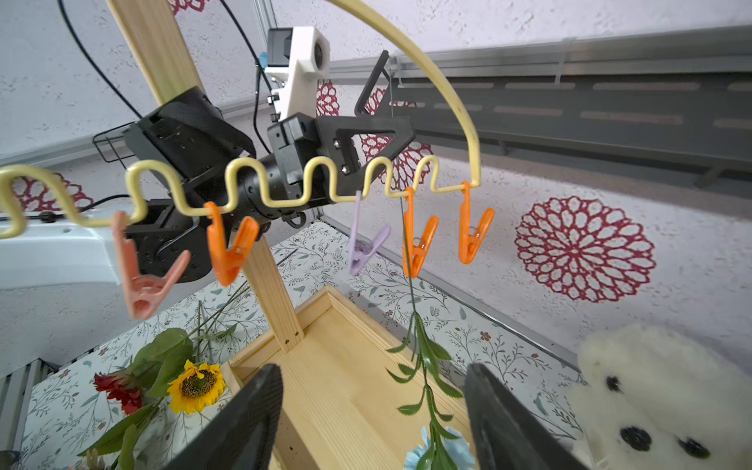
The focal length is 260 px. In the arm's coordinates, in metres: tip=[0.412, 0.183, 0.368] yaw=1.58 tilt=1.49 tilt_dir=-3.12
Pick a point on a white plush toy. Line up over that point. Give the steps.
White plush toy: pixel (651, 386)
Where the gripper would land: below the picture
Offset right in the picture ≈ 0.214 m
Offset up in the picture ≈ 0.071 m
Picture right, in the arm's axes = (cos(yaw), sin(yaw)) = (cos(1.58), sin(1.58)) = (-0.009, 1.000)
Picture up, in the arm's axes = (-sin(yaw), cos(yaw)) = (-1.000, -0.009)
Move = offset right * picture right + offset up * picture up = 0.214 * (-0.009, 1.000) + 0.071 * (-1.000, -0.009) = (-0.073, 0.213) m
Goal = tip + move = (0.412, 0.183) + (-0.073, 0.213) = (0.339, 0.396) m
Distance to move = sqrt((-0.073)^2 + 0.213^2) = 0.225 m
Lined up to begin with (within 0.02 m)? 0.225 >= 0.02, so no
